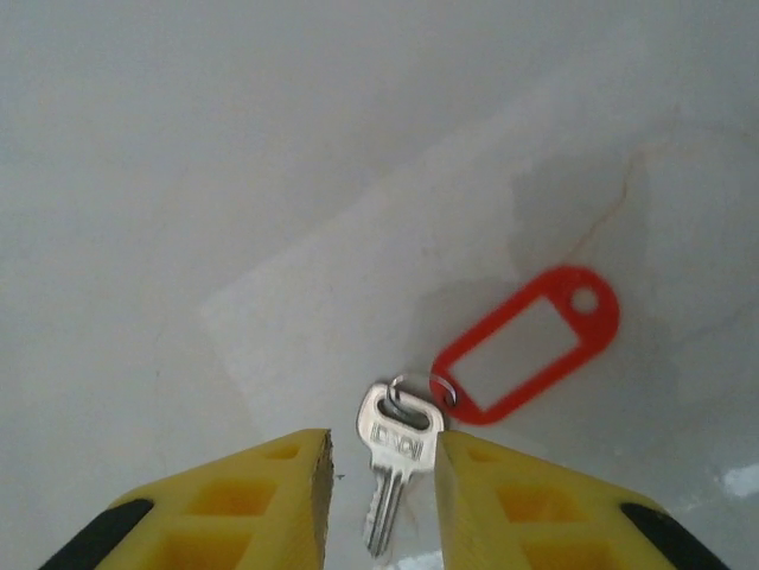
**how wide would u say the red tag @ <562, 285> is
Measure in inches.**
Roughly 0.9 inches.

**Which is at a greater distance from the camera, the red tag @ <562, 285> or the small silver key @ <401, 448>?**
The small silver key.

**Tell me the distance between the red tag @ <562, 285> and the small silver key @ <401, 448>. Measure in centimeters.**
Roughly 6.1 centimeters.

